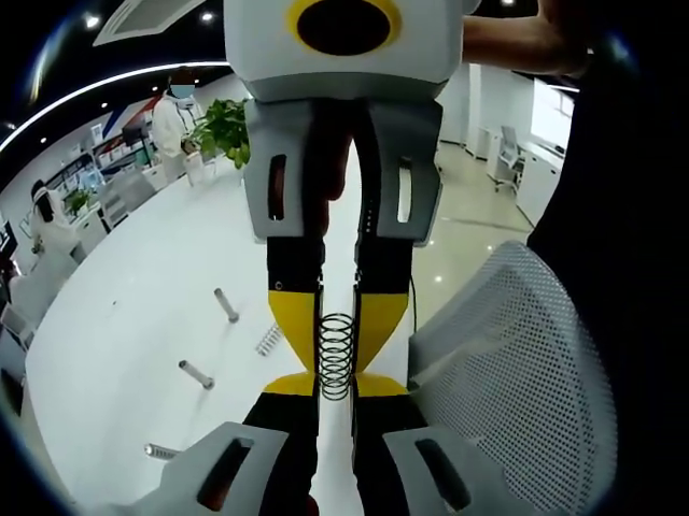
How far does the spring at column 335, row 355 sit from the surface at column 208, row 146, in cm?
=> Looks like 87.6 cm.
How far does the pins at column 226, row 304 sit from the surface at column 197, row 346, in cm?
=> Looks like 7.9 cm.
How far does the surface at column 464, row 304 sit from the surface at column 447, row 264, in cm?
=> Looks like 150.3 cm.
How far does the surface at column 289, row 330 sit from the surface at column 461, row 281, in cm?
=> Looks like 156.7 cm.
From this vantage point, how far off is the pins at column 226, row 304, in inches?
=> Estimated at 10.7 in.
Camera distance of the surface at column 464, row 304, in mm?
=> It's about 192 mm away.
